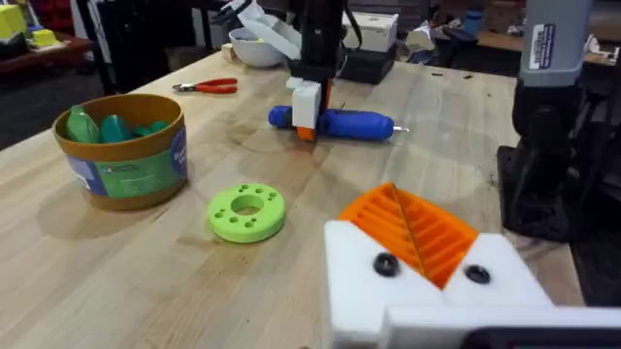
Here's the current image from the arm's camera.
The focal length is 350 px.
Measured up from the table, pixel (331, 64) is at 12.6 centimeters.
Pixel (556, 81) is 15.7 centimeters above the table.
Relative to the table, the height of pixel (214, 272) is 0.0 centimeters.
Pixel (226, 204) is 2.0 centimeters above the table.
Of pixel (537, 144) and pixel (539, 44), pixel (539, 44) is higher.
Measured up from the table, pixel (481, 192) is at 0.0 centimeters.
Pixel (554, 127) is 11.2 centimeters above the table.
